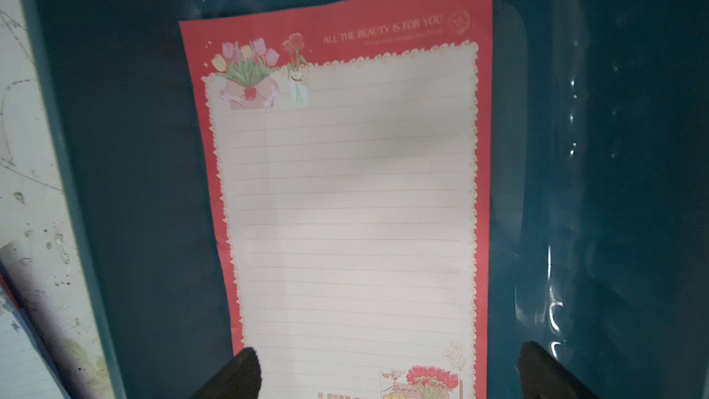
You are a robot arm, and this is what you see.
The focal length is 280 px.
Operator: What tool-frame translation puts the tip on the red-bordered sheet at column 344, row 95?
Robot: Left by 2.5 cm, up by 6.8 cm, forward by 10.0 cm.
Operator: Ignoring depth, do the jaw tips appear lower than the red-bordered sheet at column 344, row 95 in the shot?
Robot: Yes.
